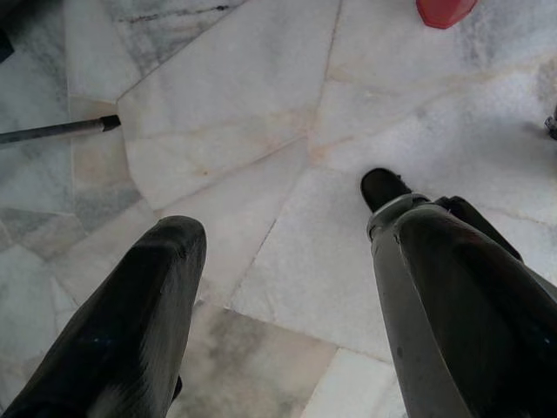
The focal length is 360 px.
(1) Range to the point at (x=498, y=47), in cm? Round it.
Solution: About 53 cm.
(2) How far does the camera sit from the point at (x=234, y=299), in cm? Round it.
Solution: Depth: 69 cm.
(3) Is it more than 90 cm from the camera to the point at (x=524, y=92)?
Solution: Nope
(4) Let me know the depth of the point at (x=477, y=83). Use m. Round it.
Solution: It's 0.55 m away.
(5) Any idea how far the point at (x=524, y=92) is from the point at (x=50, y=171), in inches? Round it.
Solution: Around 35 in, point to point.
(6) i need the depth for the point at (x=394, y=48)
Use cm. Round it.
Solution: 56 cm, roughly.
